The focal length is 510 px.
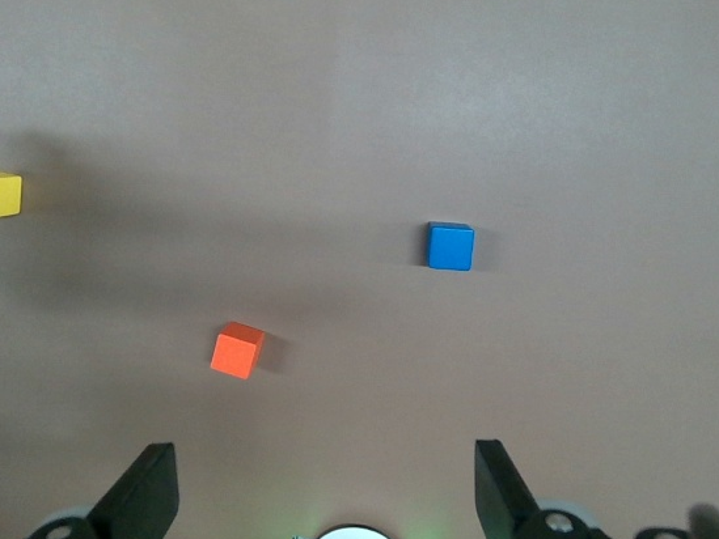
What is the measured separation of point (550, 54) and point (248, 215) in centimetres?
40.9

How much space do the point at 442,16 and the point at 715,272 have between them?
46.0cm

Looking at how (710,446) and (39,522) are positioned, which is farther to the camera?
(39,522)

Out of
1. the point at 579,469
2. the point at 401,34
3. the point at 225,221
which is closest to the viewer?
the point at 401,34

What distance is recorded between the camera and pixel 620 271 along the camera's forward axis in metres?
0.632

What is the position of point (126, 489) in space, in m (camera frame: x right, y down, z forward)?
(-0.056, 0.053, 0.121)

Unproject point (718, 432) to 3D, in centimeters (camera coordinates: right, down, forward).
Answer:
(47.9, 21.8, 67.2)

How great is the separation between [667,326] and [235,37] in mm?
645

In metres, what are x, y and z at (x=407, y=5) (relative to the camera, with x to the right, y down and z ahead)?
(0.056, -0.303, 0.577)

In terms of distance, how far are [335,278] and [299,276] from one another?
1.87 inches

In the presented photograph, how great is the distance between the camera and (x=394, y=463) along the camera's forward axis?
0.711 m

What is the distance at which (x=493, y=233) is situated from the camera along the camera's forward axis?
63.1 cm

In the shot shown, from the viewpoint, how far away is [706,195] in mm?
605

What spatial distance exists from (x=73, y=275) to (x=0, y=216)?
0.110 m

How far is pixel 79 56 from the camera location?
60.9 centimetres

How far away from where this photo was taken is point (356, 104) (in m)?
0.605

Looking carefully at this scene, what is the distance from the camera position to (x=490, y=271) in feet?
2.106

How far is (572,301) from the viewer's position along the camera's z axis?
644 millimetres

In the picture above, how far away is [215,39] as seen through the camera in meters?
0.596

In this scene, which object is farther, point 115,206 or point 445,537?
point 445,537

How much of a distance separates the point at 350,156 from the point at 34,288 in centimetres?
46.3

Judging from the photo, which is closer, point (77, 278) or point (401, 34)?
point (401, 34)

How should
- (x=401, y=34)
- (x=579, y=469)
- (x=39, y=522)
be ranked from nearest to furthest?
(x=401, y=34) < (x=579, y=469) < (x=39, y=522)
